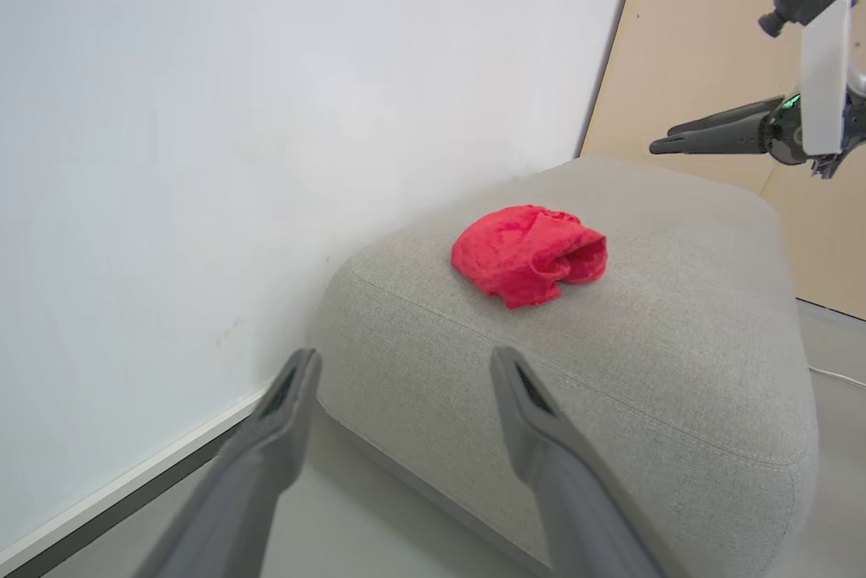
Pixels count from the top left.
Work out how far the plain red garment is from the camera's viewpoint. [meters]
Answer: Its depth is about 0.417 m.
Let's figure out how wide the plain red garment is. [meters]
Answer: 0.135 m or so.
